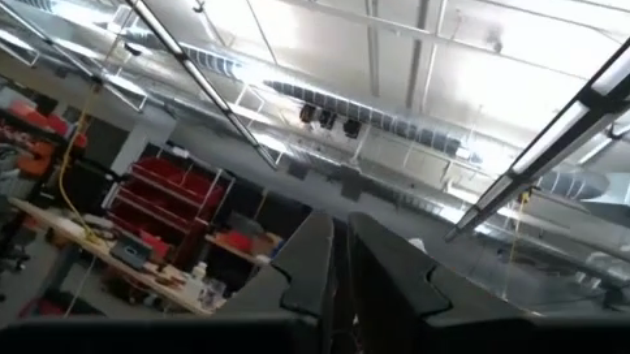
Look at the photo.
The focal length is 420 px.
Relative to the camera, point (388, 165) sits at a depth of four hundred ninety-six centimetres.
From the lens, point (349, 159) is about five hundred centimetres away.
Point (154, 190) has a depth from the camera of four hundred ninety-seven centimetres.
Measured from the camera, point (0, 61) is five hundred nineteen centimetres away.
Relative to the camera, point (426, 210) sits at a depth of five hundred twenty-three centimetres.
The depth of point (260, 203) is five hundred twenty-two centimetres.
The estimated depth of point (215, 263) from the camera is four hundred sixty-three centimetres.
